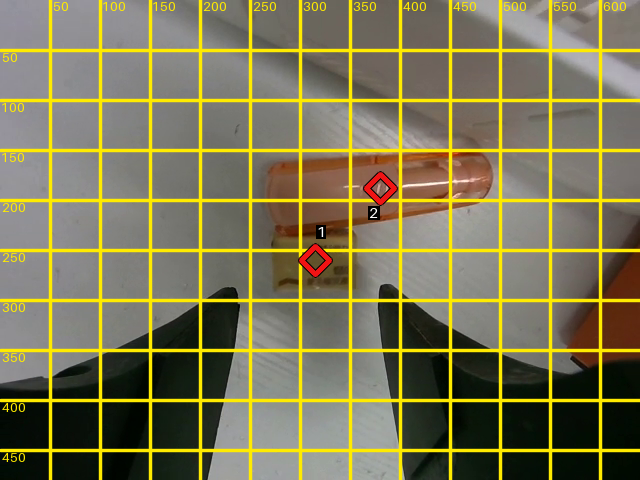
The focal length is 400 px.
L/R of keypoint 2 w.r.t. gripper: Right.
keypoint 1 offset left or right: Right 0.3cm.
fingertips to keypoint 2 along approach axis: 2.5cm.
